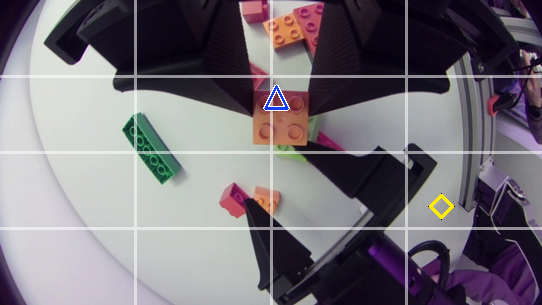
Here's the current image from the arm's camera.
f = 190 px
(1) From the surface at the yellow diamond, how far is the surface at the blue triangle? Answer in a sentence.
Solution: Measured point to point, the surface at the yellow diamond and the surface at the blue triangle are 39.4 centimetres apart.
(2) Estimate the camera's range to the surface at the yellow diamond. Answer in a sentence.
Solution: The distance between the lens and the surface at the yellow diamond is 27.8 centimetres.
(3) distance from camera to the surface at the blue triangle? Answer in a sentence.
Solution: The camera sees the surface at the blue triangle at a depth of 10.4 centimetres.
